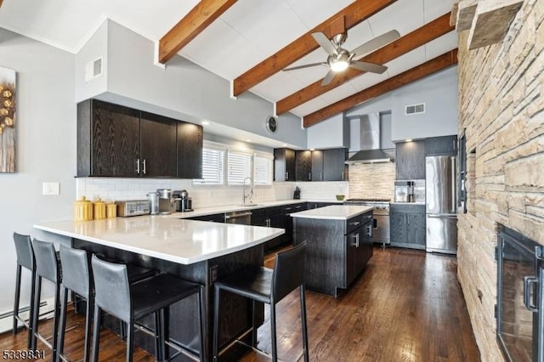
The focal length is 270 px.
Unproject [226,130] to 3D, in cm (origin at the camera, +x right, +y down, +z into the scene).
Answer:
(-74, -82, 441)

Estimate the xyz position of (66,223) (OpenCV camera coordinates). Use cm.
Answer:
(-197, 41, 259)

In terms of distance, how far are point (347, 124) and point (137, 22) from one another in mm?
4883

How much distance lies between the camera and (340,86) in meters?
5.23

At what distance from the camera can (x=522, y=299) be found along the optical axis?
114 cm

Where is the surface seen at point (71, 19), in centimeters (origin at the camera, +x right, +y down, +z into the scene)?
(-188, -151, 254)

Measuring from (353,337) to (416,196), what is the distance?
163 inches

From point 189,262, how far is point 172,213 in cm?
238

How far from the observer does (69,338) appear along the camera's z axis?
2299 millimetres

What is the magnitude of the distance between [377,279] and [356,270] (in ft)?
1.43

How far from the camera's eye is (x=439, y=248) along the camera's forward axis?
505 centimetres

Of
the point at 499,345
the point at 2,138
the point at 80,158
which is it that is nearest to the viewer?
the point at 499,345

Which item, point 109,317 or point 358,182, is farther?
point 358,182

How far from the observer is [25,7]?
2320 mm

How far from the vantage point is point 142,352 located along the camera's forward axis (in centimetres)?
210

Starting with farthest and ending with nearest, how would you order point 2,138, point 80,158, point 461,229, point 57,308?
point 461,229 → point 80,158 → point 2,138 → point 57,308

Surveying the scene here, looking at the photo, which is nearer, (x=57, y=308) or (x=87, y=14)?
(x=57, y=308)

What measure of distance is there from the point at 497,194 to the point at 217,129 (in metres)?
3.65

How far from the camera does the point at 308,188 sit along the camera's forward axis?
23.1ft

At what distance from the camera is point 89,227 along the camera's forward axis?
2.41m

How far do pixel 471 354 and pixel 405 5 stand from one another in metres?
3.77

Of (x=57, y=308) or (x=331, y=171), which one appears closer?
(x=57, y=308)

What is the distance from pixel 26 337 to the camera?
2311 mm
